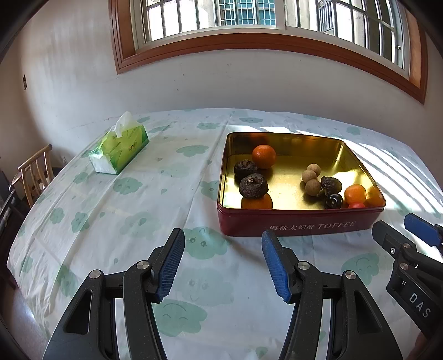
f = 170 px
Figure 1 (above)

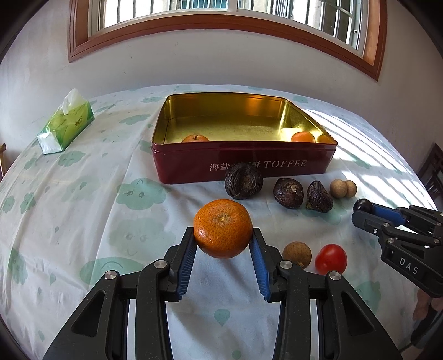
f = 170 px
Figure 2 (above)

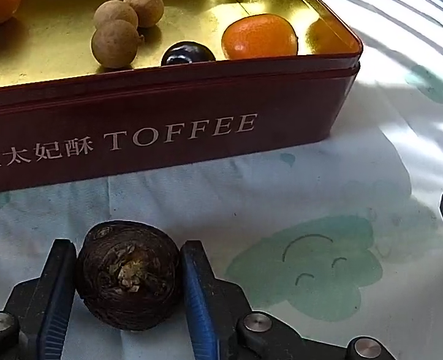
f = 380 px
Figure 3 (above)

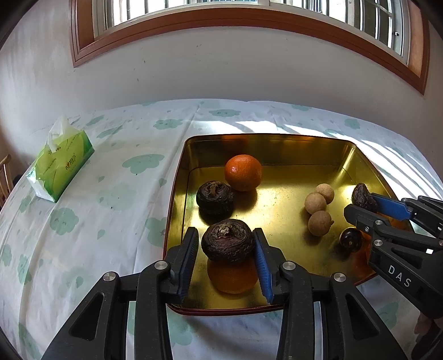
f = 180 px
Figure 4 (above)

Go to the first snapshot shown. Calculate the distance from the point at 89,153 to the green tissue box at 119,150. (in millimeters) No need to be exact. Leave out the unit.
92
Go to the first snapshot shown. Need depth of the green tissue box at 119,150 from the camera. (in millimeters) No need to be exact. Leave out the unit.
307
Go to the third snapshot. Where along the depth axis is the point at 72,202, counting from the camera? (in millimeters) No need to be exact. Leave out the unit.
135
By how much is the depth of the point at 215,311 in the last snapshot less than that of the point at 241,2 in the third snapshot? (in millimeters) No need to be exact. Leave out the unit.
177
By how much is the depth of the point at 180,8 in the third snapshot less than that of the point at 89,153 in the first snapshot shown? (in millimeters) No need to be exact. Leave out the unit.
66
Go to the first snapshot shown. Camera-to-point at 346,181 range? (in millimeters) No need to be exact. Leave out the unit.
254
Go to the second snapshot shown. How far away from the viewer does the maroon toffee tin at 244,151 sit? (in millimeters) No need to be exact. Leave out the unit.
169
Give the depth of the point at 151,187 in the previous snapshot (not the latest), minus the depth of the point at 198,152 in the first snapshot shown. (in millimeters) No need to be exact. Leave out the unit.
-195
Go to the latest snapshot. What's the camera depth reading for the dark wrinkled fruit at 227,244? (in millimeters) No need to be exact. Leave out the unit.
93
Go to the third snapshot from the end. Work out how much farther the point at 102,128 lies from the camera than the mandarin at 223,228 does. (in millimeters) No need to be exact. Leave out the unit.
175
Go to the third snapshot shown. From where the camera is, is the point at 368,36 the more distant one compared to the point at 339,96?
yep
